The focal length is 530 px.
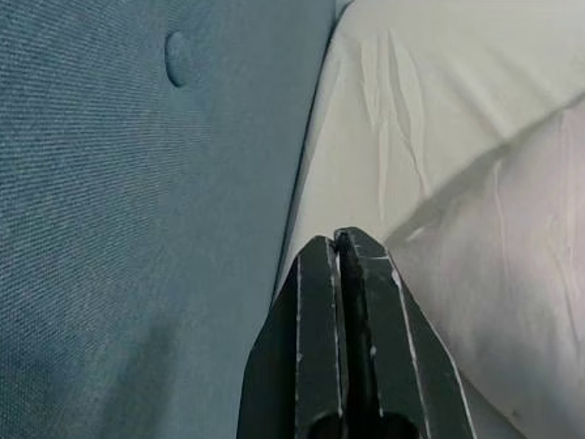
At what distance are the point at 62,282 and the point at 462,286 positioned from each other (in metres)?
0.319

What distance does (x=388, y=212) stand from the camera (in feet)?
1.927

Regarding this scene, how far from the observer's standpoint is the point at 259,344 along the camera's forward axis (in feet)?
0.261

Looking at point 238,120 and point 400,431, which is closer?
point 400,431

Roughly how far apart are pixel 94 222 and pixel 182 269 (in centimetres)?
9.4

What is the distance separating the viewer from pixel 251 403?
0.234ft

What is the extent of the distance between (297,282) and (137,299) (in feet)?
0.480

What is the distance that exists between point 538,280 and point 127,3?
32.3 centimetres

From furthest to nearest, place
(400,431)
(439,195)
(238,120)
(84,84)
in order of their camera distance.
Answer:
(439,195) > (238,120) > (84,84) > (400,431)

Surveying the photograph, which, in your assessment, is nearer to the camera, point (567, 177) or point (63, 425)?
point (63, 425)

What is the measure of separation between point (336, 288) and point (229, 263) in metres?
0.280

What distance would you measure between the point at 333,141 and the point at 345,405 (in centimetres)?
61.5

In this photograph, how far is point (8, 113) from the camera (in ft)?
0.423

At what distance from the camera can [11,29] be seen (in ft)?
0.416

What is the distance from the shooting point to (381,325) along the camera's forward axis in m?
0.076

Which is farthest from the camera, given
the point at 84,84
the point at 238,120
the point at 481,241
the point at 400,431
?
the point at 481,241

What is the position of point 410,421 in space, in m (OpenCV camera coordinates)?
(0.014, 0.024, 0.064)

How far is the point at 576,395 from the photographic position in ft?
1.094

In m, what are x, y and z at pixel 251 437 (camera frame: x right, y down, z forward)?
(-0.005, 0.027, 0.067)

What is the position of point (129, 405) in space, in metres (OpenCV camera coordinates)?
(-0.066, 0.076, 0.219)

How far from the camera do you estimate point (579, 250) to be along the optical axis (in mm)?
373

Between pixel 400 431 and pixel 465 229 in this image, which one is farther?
pixel 465 229

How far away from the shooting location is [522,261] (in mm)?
385
